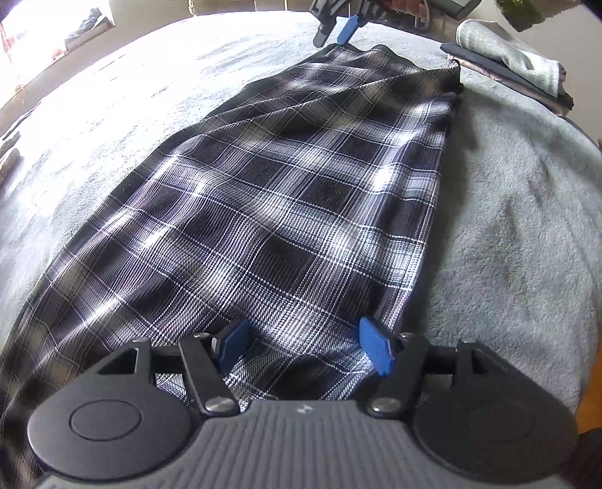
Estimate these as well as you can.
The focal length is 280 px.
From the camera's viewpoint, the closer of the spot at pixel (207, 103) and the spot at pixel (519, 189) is the spot at pixel (519, 189).
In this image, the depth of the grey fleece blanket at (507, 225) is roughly 19 cm.
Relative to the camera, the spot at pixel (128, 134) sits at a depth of 31 cm.
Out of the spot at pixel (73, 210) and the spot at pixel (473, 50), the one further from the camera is the spot at pixel (473, 50).
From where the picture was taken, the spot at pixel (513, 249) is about 18 cm away.
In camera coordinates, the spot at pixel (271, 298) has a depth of 17 cm.
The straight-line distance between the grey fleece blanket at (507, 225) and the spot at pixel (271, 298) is 20 cm.
